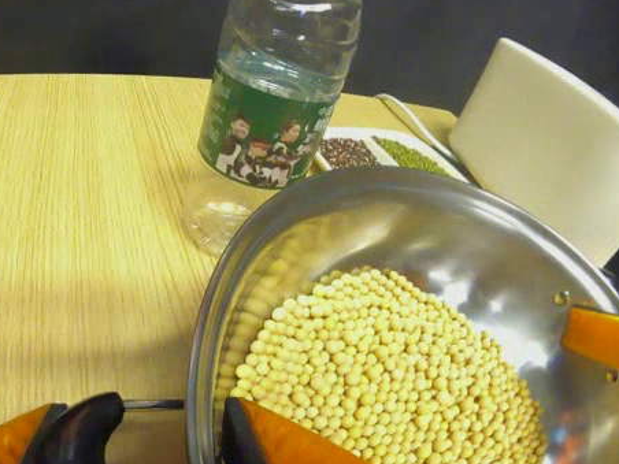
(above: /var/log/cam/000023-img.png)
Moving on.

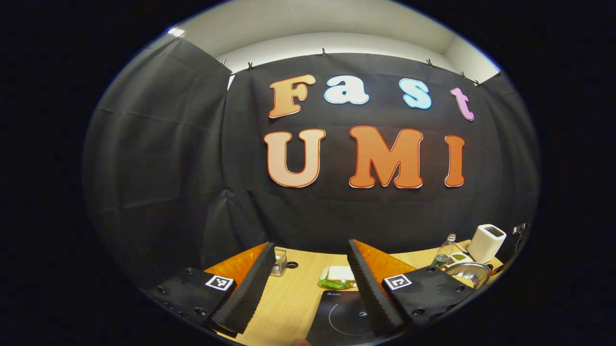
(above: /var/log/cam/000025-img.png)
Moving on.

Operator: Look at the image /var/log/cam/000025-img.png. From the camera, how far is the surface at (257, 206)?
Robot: 32.1 inches
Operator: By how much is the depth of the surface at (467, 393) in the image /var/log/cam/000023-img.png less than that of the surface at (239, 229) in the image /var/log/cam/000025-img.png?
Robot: 22.8 inches
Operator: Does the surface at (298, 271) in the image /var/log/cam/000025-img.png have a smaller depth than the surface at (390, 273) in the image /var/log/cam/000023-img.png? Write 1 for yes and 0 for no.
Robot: 0
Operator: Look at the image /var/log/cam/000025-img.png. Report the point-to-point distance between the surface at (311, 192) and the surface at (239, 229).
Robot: 19.4 inches
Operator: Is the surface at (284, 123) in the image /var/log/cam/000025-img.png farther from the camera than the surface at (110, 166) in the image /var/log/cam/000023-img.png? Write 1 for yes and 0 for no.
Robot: 1
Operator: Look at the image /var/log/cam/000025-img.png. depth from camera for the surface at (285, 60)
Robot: 31.5 inches
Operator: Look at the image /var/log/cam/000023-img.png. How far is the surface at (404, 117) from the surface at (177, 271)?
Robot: 14.8 inches
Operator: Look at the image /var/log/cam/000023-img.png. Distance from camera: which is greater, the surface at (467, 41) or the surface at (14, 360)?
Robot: The surface at (467, 41)
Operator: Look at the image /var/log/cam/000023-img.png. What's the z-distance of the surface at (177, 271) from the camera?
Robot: 8.6 inches
